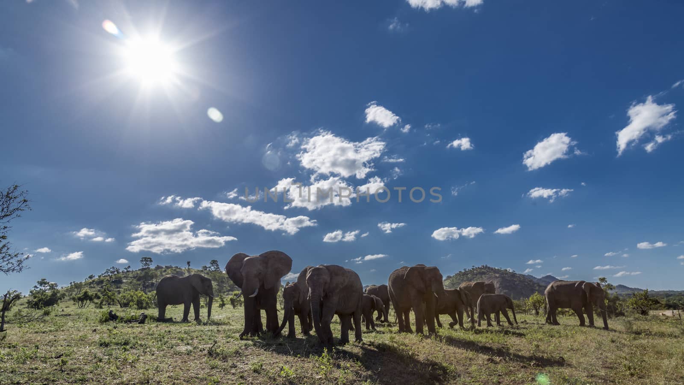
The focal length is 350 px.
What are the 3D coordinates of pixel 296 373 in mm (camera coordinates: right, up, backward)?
(-1445, -5678, -10883)

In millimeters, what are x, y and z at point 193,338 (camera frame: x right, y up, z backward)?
(-6809, -6692, -15867)

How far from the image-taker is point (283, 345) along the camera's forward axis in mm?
14508

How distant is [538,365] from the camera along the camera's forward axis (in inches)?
533

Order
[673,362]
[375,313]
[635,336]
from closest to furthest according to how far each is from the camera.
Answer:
[673,362]
[635,336]
[375,313]

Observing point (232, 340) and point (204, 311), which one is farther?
point (204, 311)

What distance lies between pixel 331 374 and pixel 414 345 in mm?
6113

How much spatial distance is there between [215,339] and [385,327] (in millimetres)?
13261

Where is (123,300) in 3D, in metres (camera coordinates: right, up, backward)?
(-30.85, -15.26, -48.94)

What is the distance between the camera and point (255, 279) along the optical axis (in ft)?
57.3

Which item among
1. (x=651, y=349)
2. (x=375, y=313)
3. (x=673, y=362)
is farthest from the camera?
(x=375, y=313)

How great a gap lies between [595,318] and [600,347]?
2233 centimetres

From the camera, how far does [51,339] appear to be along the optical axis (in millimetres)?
14664

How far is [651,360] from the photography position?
14.8m

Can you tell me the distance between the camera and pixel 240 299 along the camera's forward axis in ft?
212

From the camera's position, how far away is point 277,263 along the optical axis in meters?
18.6

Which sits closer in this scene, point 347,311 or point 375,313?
point 347,311

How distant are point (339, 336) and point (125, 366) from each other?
431 inches

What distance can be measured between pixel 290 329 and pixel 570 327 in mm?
20494

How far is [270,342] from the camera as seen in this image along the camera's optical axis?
1495cm

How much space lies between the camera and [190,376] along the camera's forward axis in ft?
34.4

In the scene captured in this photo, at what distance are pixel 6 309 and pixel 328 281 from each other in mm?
15135

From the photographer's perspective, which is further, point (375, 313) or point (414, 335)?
point (375, 313)
